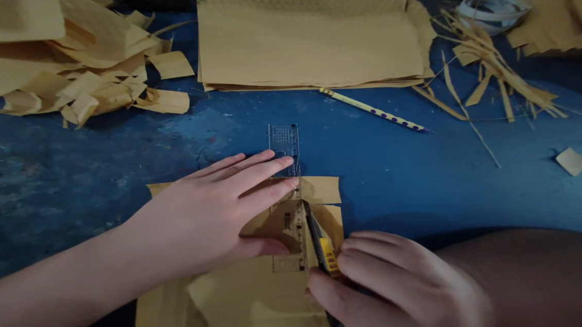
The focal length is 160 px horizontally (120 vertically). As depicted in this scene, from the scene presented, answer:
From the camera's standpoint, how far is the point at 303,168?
188mm

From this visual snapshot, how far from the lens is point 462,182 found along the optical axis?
0.724ft

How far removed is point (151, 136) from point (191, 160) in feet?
0.19

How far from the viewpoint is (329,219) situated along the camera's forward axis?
17.4 centimetres

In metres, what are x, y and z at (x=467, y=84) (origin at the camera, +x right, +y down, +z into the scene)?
(0.252, -0.151, 0.251)

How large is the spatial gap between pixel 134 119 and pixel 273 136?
0.16 metres

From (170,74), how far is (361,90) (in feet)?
0.79

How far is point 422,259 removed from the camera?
0.12 meters

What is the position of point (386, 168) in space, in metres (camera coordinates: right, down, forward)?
(0.112, 0.007, 0.203)

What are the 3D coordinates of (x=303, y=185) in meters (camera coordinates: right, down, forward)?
(0.014, 0.033, 0.186)

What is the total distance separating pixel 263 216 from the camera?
173 millimetres

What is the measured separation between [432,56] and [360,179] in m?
0.27

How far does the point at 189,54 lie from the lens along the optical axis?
0.19 metres

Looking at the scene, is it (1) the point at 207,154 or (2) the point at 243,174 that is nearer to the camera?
(2) the point at 243,174

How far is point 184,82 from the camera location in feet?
0.60

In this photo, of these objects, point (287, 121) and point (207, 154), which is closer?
point (207, 154)

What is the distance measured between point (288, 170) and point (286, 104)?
0.11 meters

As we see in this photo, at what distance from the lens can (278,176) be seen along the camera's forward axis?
0.18 m

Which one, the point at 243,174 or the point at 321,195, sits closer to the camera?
the point at 243,174

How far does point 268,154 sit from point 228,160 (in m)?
0.04

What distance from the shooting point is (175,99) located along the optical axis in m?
0.17
